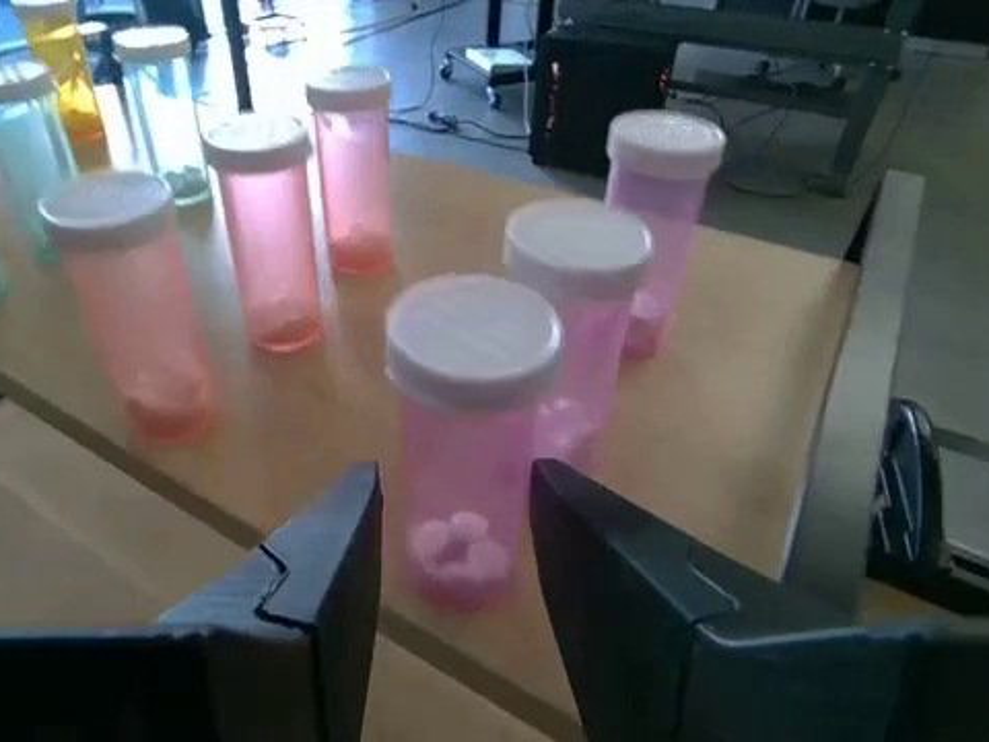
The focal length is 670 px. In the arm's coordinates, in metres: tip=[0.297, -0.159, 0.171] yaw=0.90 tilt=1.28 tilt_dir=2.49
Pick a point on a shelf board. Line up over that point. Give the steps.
Shelf board: at (720, 413)
Spot straight below the gripper: (467, 486)
Offset right in the image ≈ 0.071 m
Offset up in the image ≈ 0.059 m
Image right, in the arm's axes = (cos(yaw), sin(yaw)) = (cos(0.90), sin(0.90)) = (0.622, 0.783)
Image up, in the arm's axes = (-sin(yaw), cos(yaw)) = (-0.783, 0.622)
Move = offset right · image right + offset up · image up = 0.071 · (0.622, 0.783) + 0.059 · (-0.783, 0.622) = (-0.002, 0.092) m
Goal = tip + move = (0.297, -0.159) + (-0.002, 0.092) = (0.295, -0.067) m
Length of the move = √((-0.002)² + 0.092²) = 0.092 m
Lined up already (within 0.02 m)? 0.092 ≥ 0.02, so no
